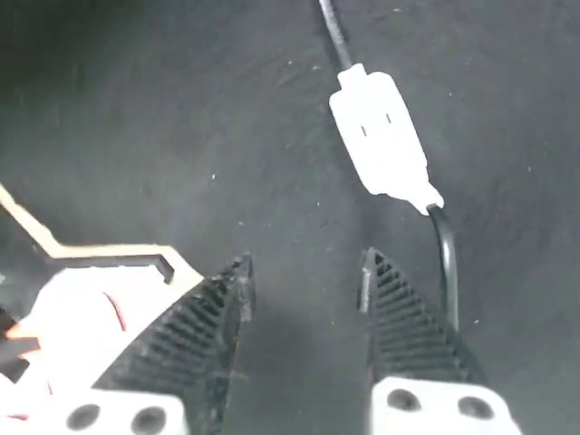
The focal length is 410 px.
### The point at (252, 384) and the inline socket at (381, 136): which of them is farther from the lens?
The point at (252, 384)

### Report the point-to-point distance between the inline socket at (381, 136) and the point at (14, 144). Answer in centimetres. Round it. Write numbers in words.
Seventeen centimetres

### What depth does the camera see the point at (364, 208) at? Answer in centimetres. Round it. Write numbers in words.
Twenty-two centimetres

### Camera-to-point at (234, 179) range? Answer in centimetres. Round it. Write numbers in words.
Twenty centimetres

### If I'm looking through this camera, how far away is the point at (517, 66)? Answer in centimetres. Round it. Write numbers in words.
Twenty centimetres

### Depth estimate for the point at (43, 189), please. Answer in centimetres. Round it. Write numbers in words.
Twenty centimetres

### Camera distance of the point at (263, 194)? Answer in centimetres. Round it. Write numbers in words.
Twenty-one centimetres

